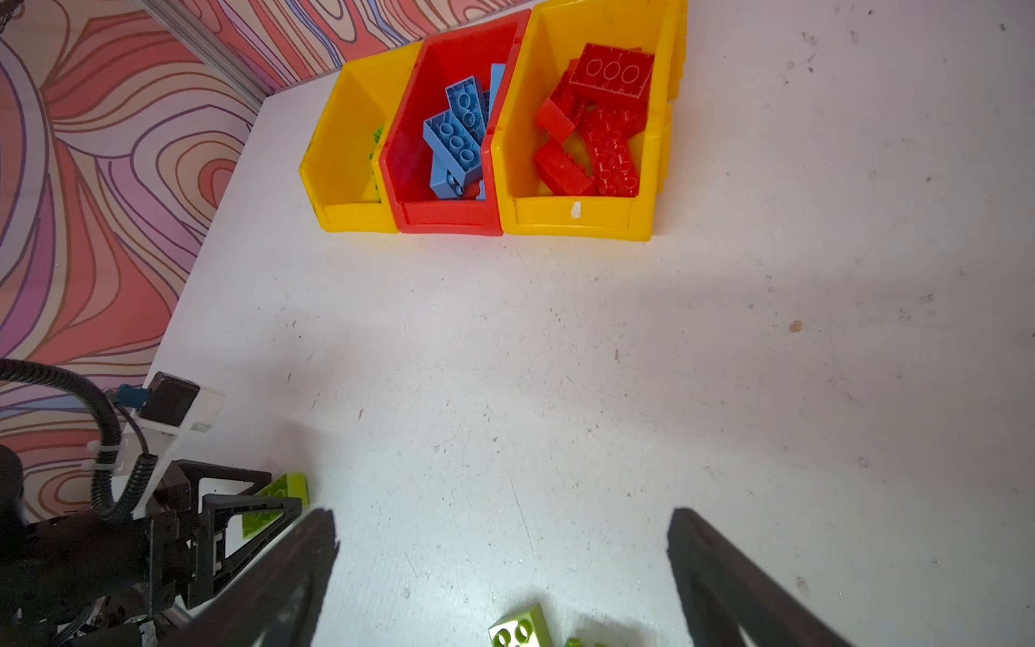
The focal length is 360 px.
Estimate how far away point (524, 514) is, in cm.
26.3
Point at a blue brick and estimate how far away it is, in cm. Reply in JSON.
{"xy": [450, 142], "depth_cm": 34.5}
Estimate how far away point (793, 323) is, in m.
0.231
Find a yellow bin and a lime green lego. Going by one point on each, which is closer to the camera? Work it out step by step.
Yellow bin: pixel (368, 90), depth ≈ 44.3 cm
Lime green lego: pixel (289, 486), depth ≈ 34.4 cm
Compare the depths: 34.4 < 44.3
Answer: lime green lego
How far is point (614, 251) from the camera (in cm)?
29.7
